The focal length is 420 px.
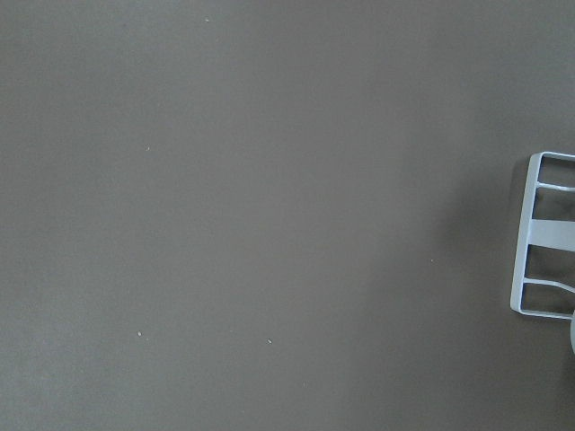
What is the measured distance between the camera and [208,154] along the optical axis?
344mm

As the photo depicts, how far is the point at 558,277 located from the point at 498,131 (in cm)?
13.0

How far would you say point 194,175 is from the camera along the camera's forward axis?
345 mm

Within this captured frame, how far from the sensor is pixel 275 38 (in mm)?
342

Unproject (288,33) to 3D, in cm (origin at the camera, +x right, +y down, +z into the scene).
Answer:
(0.1, -15.1, 34.2)

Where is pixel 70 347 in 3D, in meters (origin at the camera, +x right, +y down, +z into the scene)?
(-0.182, 0.109, 0.348)

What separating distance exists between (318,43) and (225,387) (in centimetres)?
29.4

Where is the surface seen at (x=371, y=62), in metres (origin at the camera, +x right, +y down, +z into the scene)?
(0.068, -0.127, 0.342)

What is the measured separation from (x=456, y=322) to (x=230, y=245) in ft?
0.65

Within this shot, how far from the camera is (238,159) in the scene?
1.128ft

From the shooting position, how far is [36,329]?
348 mm

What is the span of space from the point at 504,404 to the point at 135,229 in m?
0.34

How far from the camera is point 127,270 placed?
1.137 feet

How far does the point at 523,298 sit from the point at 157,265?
30.2 centimetres

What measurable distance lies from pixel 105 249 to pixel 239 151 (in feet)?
0.45

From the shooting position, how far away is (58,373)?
13.73 inches

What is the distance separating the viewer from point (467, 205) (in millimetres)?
343

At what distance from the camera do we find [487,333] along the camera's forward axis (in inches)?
13.57
